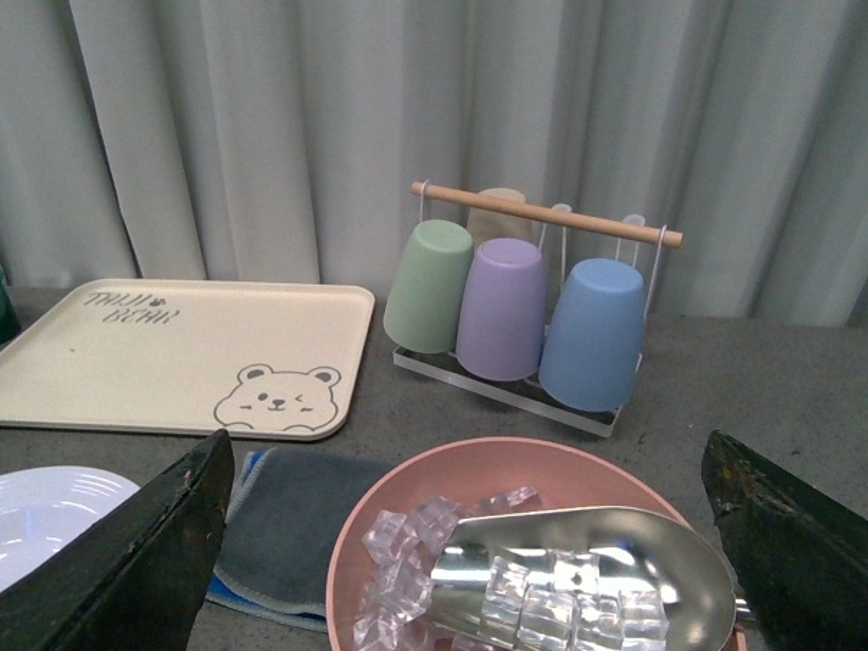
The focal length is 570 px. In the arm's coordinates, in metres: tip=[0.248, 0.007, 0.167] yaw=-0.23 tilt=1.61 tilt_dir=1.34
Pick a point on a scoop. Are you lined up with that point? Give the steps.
Scoop: pixel (552, 568)
Spot straight below the gripper: below the picture
Error right in the picture: about 0.062 m
Error up in the picture: about 0.120 m
Picture right, in the arm's axes = (cos(yaw), sin(yaw)) = (cos(-0.23), sin(-0.23)) = (0.974, -0.228)
Picture up, in the arm's axes = (-sin(yaw), cos(yaw)) = (0.228, 0.974)
Move = error right * picture right + error up * picture up = 0.062 * (0.974, -0.228) + 0.120 * (0.228, 0.974) = (0.088, 0.103) m
Target = tip + move = (0.248, 0.007) + (0.088, 0.103) = (0.336, 0.110) m
Length of the move = sqrt(0.088^2 + 0.103^2) = 0.135 m
Lined up (within 0.02 m)? 0.135 >= 0.02, so no
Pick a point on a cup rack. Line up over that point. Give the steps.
Cup rack: pixel (546, 213)
Spot straight below the gripper: below the picture
Error right in the picture: about 0.111 m
Error up in the picture: about 0.407 m
Picture right, in the arm's axes = (cos(yaw), sin(yaw)) = (cos(-0.23), sin(-0.23)) = (0.974, -0.228)
Picture up, in the arm's axes = (-sin(yaw), cos(yaw)) = (0.228, 0.974)
Move = error right * picture right + error up * picture up = 0.111 * (0.974, -0.228) + 0.407 * (0.228, 0.974) = (0.201, 0.371) m
Target = tip + move = (0.248, 0.007) + (0.201, 0.371) = (0.449, 0.378) m
Length of the move = sqrt(0.201^2 + 0.371^2) = 0.422 m
Lined up already (within 0.02 m)? 0.422 >= 0.02, so no
